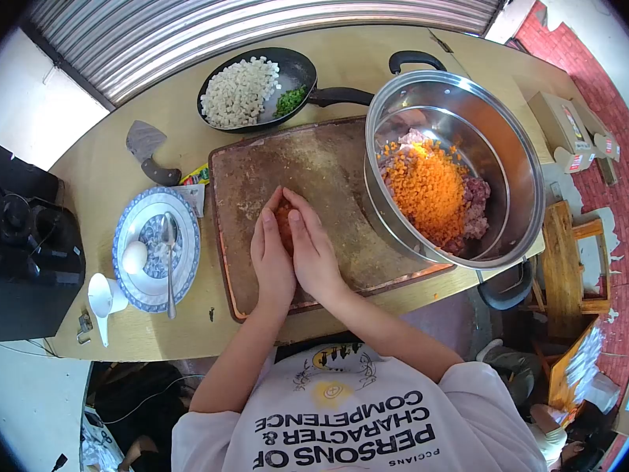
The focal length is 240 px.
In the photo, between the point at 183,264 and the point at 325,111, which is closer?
the point at 183,264

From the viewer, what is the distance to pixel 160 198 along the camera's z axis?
369 millimetres

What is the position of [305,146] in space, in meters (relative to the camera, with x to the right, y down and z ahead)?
(-0.015, -0.150, 0.384)

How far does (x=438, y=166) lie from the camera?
0.30 m

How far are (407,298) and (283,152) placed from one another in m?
0.31

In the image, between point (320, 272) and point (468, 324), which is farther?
point (468, 324)

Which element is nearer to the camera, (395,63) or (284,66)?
(395,63)

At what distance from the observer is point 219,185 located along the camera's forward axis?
1.238 ft

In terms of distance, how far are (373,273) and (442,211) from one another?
0.450ft

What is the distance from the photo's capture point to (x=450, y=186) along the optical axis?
11.78 inches

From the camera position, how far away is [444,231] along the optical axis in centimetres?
32.2

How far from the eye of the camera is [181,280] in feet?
1.15

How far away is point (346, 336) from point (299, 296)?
0.11m

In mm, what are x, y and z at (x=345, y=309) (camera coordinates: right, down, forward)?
(37, 86, 276)

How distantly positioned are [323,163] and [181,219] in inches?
10.15

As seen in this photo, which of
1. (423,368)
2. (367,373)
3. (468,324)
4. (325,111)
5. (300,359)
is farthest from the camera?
(468,324)

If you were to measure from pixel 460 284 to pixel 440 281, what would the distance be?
4.5 cm

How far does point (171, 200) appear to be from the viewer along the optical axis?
36.9 centimetres

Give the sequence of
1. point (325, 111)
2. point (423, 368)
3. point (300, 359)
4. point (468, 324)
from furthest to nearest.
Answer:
1. point (468, 324)
2. point (325, 111)
3. point (300, 359)
4. point (423, 368)

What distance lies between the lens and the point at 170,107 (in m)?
0.44

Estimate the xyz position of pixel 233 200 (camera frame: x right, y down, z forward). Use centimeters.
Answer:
(-13.1, -5.7, 37.3)

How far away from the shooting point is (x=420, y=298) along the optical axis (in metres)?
0.35

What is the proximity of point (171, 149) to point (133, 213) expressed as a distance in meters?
0.15
